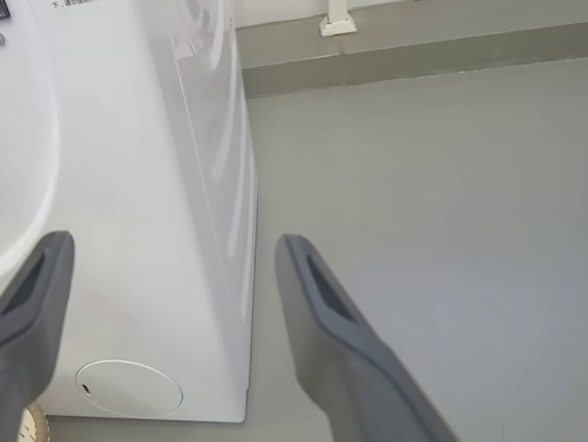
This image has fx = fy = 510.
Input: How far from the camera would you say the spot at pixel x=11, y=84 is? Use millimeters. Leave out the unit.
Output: 285
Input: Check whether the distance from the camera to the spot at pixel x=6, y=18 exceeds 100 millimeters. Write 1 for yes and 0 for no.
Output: 1
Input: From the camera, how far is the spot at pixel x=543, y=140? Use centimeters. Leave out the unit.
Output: 87
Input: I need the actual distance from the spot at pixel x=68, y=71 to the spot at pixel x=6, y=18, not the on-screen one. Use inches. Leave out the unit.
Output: 2
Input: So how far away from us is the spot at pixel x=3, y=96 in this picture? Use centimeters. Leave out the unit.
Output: 29
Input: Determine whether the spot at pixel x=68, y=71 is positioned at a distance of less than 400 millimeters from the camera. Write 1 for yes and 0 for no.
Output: 1
